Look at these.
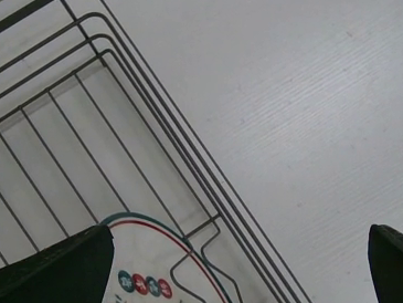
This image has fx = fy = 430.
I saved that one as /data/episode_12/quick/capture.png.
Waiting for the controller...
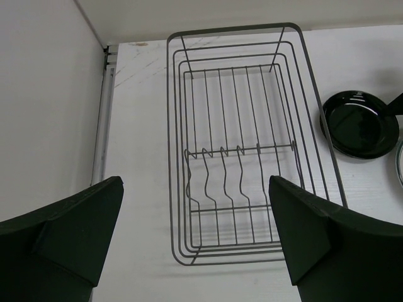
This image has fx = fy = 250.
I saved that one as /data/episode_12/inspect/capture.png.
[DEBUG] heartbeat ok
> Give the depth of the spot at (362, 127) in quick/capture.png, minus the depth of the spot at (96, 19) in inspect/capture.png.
-12.2 centimetres
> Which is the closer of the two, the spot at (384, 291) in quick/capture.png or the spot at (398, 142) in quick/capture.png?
the spot at (384, 291) in quick/capture.png
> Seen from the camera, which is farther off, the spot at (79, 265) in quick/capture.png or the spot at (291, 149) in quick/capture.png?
the spot at (291, 149) in quick/capture.png
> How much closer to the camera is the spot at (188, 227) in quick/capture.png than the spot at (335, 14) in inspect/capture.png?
12.8 centimetres
